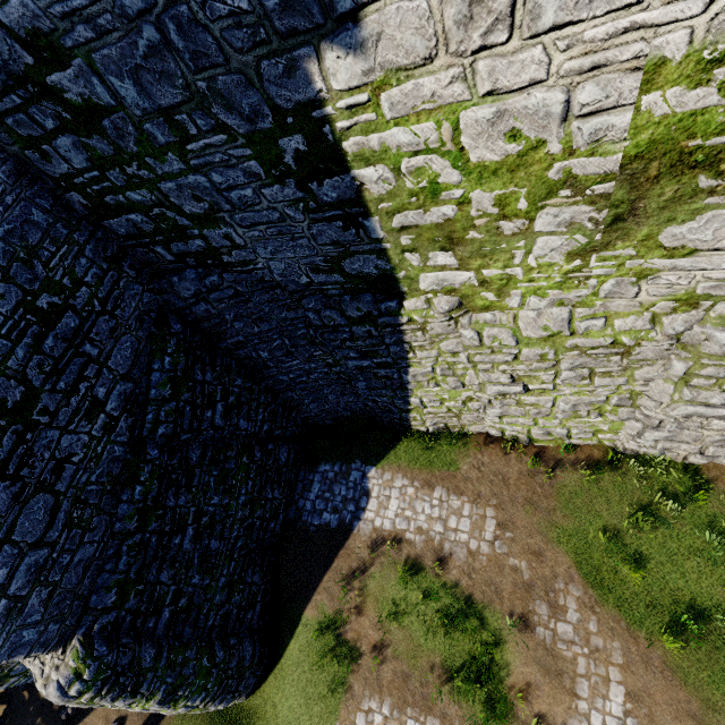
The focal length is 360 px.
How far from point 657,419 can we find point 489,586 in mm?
5710

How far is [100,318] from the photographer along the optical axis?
7.75 meters

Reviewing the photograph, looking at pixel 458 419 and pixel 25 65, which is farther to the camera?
pixel 458 419

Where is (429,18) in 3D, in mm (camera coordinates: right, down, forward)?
(630, -3212, 3387)

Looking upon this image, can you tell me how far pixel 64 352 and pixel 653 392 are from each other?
12051 millimetres

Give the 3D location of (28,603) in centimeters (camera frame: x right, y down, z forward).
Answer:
(-627, 453, 682)

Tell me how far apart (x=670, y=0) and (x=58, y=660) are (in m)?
13.2

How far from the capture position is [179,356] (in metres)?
9.02

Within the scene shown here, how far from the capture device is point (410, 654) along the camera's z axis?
9.55 meters

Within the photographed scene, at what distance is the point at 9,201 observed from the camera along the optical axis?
6.34 metres

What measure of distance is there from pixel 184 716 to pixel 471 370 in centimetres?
1356

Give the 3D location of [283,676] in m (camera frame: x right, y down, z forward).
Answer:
(-2.29, 9.13, 10.52)

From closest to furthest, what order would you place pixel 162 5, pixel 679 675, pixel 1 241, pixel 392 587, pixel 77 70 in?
pixel 162 5
pixel 77 70
pixel 1 241
pixel 679 675
pixel 392 587

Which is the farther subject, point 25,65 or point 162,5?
point 25,65

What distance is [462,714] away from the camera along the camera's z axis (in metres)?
8.68

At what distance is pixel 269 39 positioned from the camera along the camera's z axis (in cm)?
383

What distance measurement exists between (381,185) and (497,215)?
173cm

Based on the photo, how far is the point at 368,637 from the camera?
395 inches

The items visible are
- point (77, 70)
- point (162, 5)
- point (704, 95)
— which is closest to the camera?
point (704, 95)

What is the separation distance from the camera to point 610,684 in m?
7.87

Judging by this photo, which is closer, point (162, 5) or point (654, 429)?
point (162, 5)

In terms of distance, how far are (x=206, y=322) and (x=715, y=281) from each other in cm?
1010

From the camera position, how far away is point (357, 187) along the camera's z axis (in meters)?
5.29
